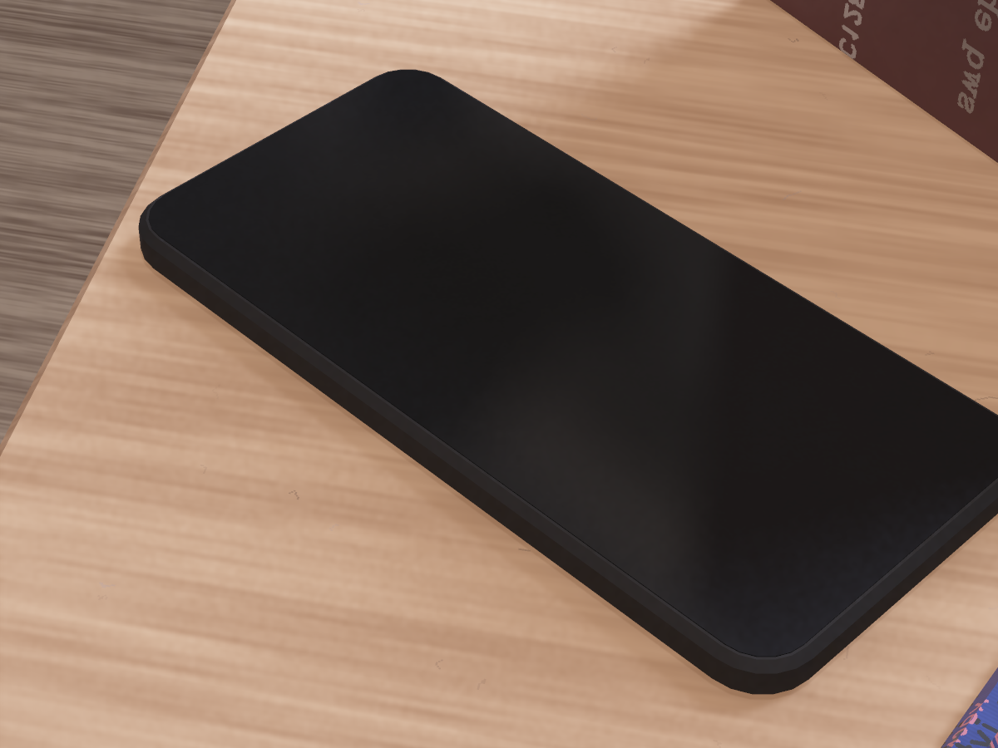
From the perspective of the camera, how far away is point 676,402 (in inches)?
14.91

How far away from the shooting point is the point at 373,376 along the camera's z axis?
382 millimetres

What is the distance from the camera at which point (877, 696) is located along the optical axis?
0.344 metres

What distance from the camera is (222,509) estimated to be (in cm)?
36.9

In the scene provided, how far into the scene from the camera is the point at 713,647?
0.341 m

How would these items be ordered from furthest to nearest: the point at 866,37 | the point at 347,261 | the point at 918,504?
the point at 866,37
the point at 347,261
the point at 918,504

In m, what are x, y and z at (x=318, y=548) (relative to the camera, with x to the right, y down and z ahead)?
(-0.030, 0.028, 0.363)

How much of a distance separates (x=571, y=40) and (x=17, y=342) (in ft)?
3.314

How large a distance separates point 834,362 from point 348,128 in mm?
109

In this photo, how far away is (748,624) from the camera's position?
0.343 m

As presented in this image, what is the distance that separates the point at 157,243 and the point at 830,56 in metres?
0.152

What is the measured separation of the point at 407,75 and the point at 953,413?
13.5cm

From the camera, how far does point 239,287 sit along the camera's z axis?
39.8cm

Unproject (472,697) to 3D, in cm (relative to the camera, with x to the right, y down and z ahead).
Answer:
(-0.4, 5.0, 34.2)

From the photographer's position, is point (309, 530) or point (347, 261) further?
point (347, 261)

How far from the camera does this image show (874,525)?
14.13 inches

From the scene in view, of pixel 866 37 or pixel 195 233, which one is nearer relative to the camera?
pixel 195 233

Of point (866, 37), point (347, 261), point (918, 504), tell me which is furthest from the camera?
point (866, 37)

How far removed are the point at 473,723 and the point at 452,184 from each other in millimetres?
122

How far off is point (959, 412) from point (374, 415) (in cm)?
9.9

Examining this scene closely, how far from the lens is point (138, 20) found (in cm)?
169.3

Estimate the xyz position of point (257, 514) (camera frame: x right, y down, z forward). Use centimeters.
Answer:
(-4.0, 2.3, 36.9)
